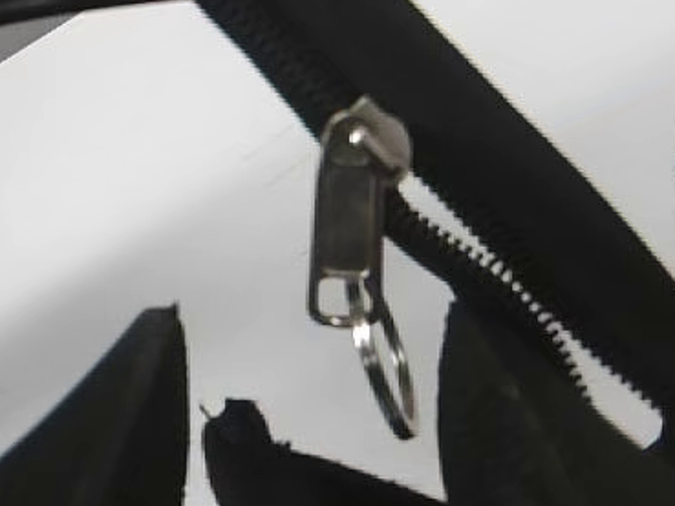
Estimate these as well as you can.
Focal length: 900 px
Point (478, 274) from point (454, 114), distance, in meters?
0.022 m
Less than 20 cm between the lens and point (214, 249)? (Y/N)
N
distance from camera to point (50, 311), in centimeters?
43.0 cm
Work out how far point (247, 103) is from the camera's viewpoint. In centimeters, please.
44.7 cm
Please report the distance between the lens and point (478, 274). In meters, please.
0.119 m
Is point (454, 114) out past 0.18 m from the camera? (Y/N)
N
